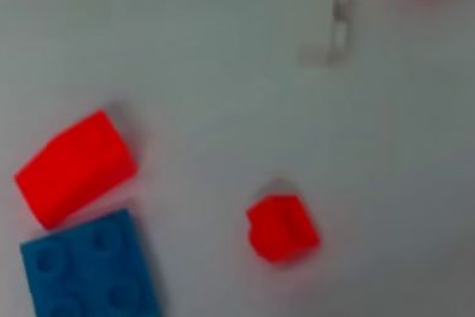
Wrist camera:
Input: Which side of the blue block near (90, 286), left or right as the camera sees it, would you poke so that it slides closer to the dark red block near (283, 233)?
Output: left
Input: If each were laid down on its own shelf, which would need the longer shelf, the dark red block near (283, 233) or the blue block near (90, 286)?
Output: the blue block
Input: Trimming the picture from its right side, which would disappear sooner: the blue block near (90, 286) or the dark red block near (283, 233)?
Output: the dark red block
